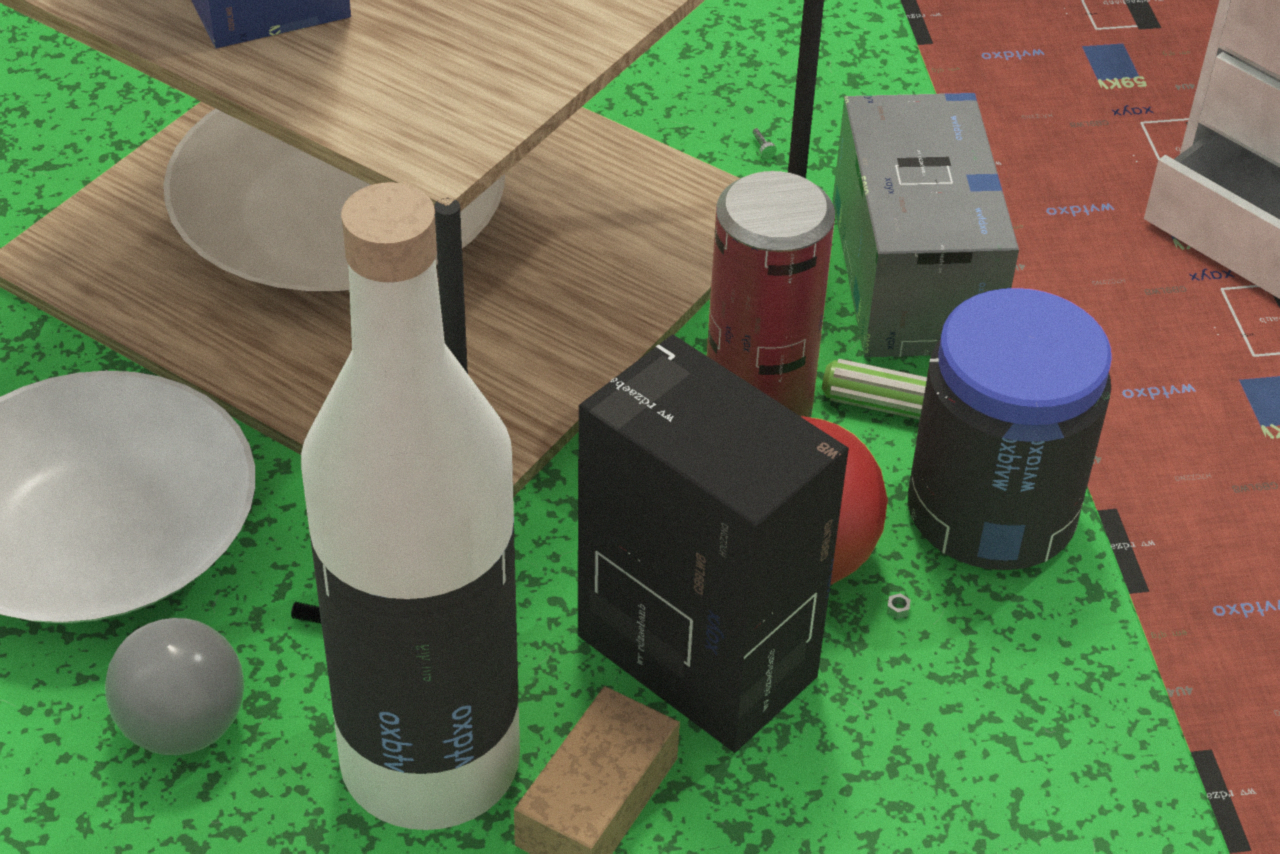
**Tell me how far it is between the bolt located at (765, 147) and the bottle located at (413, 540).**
Around 49.3 centimetres.

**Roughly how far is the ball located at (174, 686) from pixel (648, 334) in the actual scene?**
Around 32.2 centimetres.

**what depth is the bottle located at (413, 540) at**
Around 77.0 centimetres.

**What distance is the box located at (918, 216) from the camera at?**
Around 106.6 centimetres.

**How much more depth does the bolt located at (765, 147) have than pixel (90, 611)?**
Around 23.8 centimetres.

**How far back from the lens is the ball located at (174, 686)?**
Around 88.6 centimetres.

